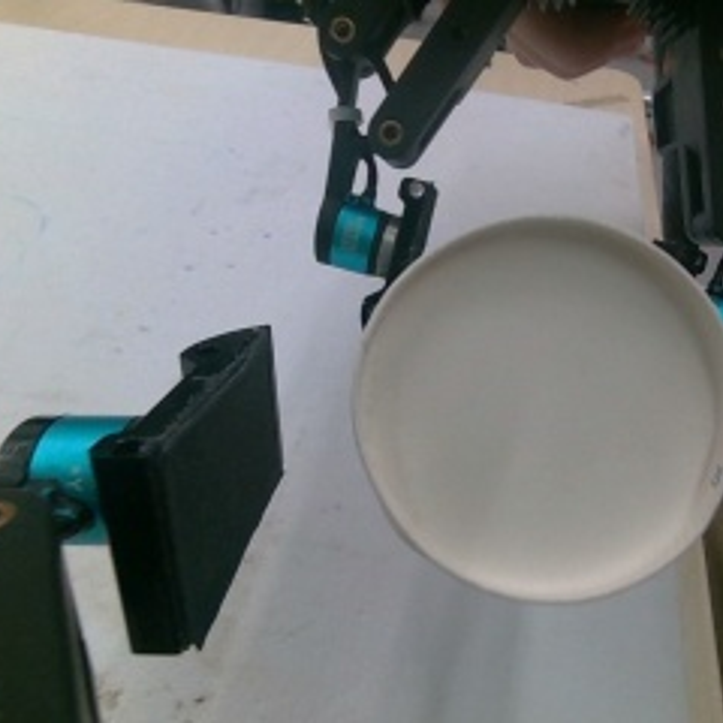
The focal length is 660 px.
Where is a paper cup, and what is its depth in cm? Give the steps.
Position in the image: (549, 402)
Edge pixels: (475, 232), (626, 587)
Span in pixels = √((626 − 475)² + (587 − 232)²) = 386 px
Actual span ≈ 5.1 cm
Distance from the camera = focal length × actual span ÷ span in pixels = 660 × 5.1 ÷ 386 = 8.7 cm
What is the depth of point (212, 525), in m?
0.083
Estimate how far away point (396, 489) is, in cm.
8.4
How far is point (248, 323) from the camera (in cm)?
29.0
